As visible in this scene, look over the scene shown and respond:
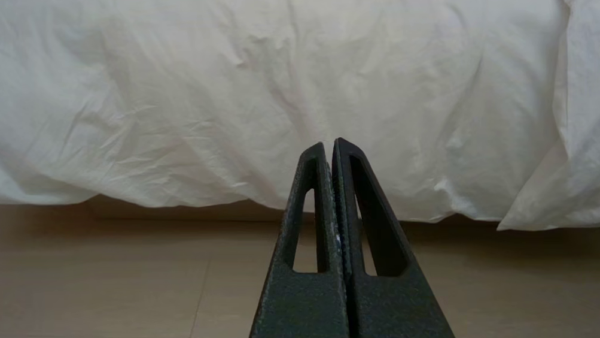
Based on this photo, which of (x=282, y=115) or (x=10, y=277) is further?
(x=10, y=277)

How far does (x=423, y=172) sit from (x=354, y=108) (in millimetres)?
172

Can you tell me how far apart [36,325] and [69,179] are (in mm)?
356

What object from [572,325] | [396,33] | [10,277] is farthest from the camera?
[10,277]

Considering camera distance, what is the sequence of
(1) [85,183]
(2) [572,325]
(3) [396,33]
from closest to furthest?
(3) [396,33] < (1) [85,183] < (2) [572,325]

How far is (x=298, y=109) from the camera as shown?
0.669 m

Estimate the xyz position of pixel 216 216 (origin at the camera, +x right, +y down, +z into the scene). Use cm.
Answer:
(-21.4, 12.1, 100.3)

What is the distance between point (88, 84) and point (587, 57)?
0.788 meters

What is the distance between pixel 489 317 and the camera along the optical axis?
81.6cm

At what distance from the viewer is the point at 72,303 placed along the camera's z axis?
2.753 ft

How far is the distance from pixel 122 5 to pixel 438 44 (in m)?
0.523

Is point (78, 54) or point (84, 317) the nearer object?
point (78, 54)

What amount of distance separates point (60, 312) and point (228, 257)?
37.3 cm

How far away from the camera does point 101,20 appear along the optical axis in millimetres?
640

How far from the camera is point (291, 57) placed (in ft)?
2.119

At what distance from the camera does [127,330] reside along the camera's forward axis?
2.608 ft

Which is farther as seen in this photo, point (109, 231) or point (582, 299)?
point (109, 231)

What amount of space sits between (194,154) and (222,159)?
0.166ft

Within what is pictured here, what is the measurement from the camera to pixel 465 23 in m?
0.630

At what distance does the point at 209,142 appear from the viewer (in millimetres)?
686

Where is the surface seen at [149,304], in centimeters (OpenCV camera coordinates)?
(-32.6, 29.3, 83.9)

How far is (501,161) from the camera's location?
692 mm

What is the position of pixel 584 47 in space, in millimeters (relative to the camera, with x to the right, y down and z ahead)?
(418, -179, 575)
